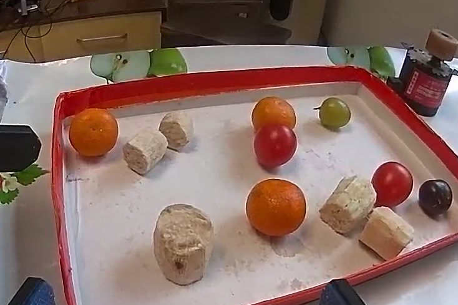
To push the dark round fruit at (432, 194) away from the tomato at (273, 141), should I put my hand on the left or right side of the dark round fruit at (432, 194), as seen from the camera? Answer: left
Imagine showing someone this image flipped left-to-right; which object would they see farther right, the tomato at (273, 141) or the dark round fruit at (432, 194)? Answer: the tomato
